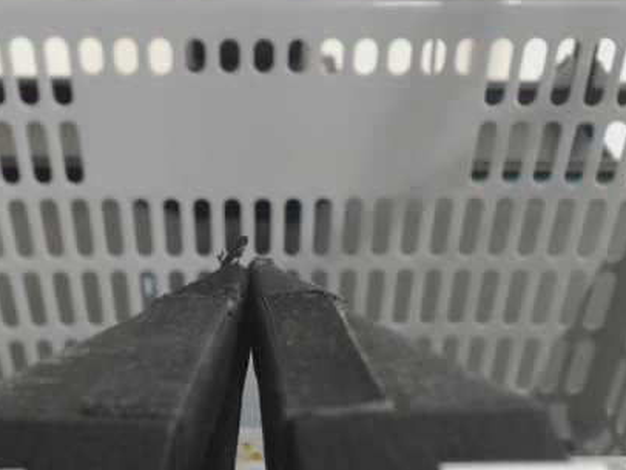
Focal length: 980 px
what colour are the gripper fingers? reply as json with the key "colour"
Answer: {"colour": "black"}
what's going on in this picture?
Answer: two dark gripper fingers are pointing towards a pale plastic wall full of slots, like the side of a basket.
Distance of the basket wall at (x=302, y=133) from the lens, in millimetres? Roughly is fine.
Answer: 494
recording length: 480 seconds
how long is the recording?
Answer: the recording is 480 seconds long.
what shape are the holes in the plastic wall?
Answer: they're elongated slots with rounded ends.
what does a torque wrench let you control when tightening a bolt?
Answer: how much torque is applied
